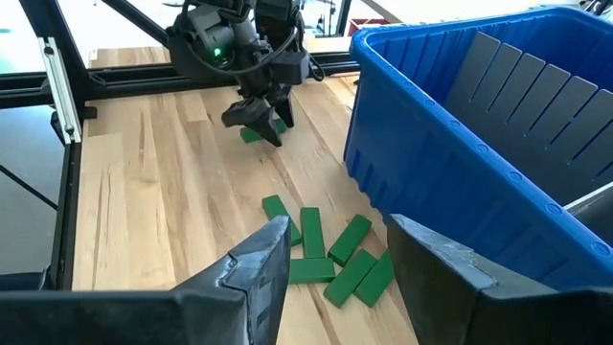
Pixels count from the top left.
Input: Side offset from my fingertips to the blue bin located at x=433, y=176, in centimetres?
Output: Right by 11.1 cm
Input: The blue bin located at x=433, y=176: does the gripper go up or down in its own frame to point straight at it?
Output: Down
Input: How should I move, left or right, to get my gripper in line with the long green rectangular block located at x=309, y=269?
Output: Left
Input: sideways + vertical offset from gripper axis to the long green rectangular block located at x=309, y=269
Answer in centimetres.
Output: Left by 1.3 cm / down by 17.3 cm
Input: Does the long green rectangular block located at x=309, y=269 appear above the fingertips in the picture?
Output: No
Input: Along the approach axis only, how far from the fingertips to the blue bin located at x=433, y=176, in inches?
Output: About 7.6 in
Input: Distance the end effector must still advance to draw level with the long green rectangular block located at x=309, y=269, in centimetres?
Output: About 19.9 cm
